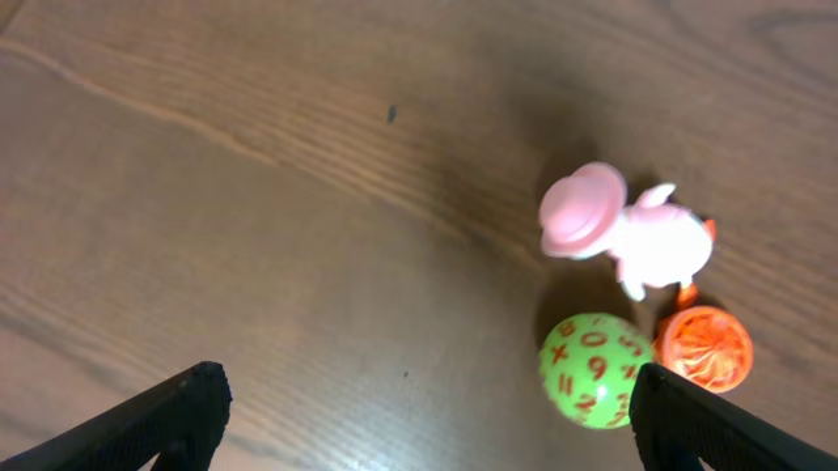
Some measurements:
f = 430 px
From the camera's view, to which side is the green numbered ball displaced from the gripper, right or left?
=> Right
Which direction, left or right, would you tug the green numbered ball to get it nearer the middle of the image?
=> Left
The soft pink toy should sit in the middle of the final image. Adding canvas is not allowed, only trimming: which side, right or left?
=> Left
The soft pink toy would end up on which side, left or right, if the picture were turned through 180°?
=> Left
